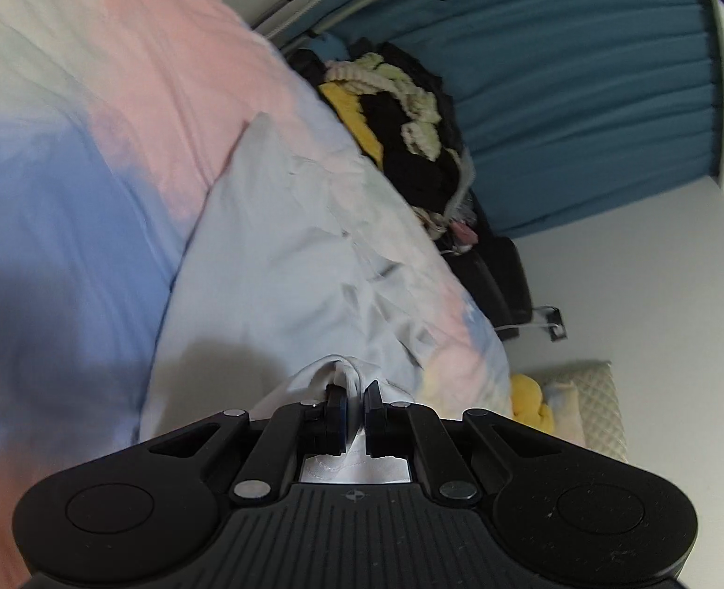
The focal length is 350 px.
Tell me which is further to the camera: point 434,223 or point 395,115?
point 434,223

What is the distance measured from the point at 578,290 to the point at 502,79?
115.0 centimetres

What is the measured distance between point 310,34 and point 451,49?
2.108 feet

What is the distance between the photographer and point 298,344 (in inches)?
12.36

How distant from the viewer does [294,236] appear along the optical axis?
351 millimetres

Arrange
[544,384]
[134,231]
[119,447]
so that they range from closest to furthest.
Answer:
[119,447] < [134,231] < [544,384]

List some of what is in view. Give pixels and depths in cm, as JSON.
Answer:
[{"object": "pastel bedspread", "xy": [79, 225], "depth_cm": 16.8}, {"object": "pale white-blue garment", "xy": [284, 271], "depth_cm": 32.6}, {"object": "yellow pillow", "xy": [532, 398], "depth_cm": 118.6}]

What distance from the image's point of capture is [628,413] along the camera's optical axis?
118.8 cm

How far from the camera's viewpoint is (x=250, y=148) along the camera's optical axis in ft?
1.028

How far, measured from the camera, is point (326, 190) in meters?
0.431

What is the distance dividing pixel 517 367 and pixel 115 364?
181.2 cm

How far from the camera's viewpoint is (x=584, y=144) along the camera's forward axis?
1.434 metres

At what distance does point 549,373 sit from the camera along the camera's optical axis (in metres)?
1.514

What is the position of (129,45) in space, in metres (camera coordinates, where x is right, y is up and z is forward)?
(-0.209, 0.230, 0.202)

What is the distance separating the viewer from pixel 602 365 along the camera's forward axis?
131.2 cm

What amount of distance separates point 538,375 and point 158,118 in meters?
1.784

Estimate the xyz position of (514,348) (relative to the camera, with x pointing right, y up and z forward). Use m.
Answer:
(0.815, -0.286, 1.730)
